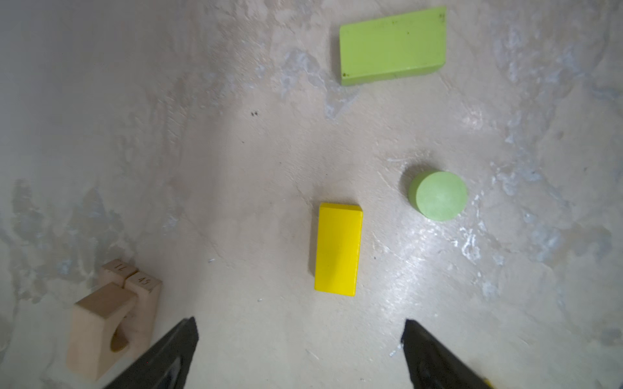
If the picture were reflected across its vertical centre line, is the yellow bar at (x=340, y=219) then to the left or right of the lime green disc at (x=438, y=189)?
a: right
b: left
a: right
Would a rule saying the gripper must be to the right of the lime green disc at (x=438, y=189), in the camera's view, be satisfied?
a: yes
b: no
b: no
